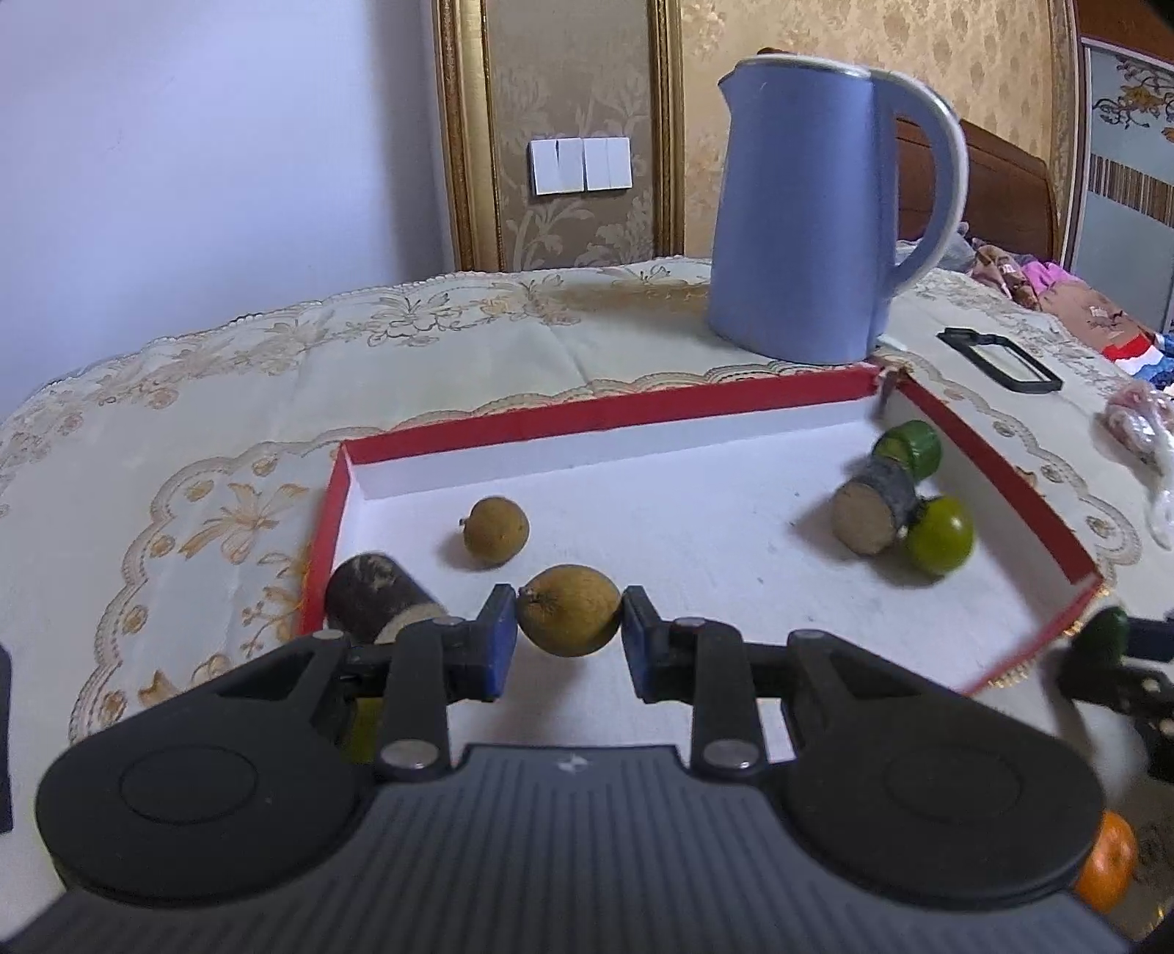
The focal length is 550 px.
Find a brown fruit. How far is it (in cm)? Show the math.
Position in the image: (569, 618)
Endpoints: (561, 657), (573, 564)
Size in the image = √((573 − 561)² + (657 − 564)²) = 94 px
Physical size ≈ 2.6 cm
Depth = focal length × physical size / size in the image = 550 × 2.6 / 94 = 15.2 cm
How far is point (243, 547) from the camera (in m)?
0.235
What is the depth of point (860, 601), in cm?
19.8
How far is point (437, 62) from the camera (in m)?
0.608
